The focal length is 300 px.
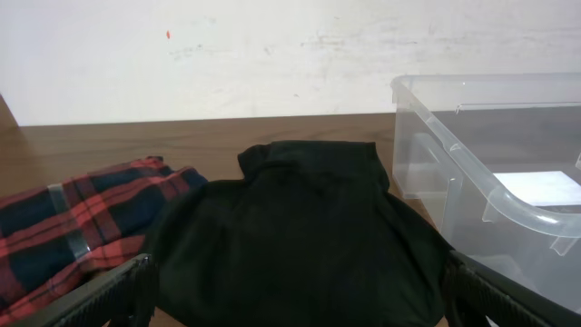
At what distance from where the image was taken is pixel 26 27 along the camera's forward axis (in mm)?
505

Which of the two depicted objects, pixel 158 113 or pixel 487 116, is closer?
pixel 487 116

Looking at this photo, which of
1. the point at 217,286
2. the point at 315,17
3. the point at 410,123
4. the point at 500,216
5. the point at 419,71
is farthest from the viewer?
the point at 419,71

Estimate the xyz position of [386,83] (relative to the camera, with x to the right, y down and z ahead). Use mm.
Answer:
(188, -162, 588)

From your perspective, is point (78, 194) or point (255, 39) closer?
point (78, 194)

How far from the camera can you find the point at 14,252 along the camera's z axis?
249 mm

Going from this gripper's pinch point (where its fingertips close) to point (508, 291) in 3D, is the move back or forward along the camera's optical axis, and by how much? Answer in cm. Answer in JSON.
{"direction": "back", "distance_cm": 2.8}

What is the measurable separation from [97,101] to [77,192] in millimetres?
353

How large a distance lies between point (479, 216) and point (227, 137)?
1.368 feet

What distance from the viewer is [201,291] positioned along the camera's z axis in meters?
0.227

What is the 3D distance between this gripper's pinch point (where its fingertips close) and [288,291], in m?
0.157

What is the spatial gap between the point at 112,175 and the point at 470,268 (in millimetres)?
366

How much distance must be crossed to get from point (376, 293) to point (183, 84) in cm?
50.3

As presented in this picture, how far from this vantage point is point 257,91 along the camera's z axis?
0.583m

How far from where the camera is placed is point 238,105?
0.597m

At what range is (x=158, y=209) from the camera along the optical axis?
295 mm

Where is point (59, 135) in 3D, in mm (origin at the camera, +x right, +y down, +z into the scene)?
(-442, -54, 555)

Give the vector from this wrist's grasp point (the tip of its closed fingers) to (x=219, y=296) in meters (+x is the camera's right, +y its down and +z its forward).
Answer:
(-0.055, 0.068, 0.131)

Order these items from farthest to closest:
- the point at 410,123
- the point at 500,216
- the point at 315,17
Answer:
the point at 315,17 → the point at 410,123 → the point at 500,216

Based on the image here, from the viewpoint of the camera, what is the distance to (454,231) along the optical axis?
26.5 centimetres

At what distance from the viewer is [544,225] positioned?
172 mm

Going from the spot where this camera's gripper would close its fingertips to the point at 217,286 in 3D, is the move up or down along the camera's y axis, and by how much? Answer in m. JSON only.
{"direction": "down", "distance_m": 0.063}

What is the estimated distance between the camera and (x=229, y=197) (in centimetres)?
30.7

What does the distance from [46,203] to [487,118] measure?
1.760 ft

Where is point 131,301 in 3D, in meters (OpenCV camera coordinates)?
(-0.046, 0.039, 0.084)

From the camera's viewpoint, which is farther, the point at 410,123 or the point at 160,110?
the point at 160,110

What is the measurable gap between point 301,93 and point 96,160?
15.01 inches
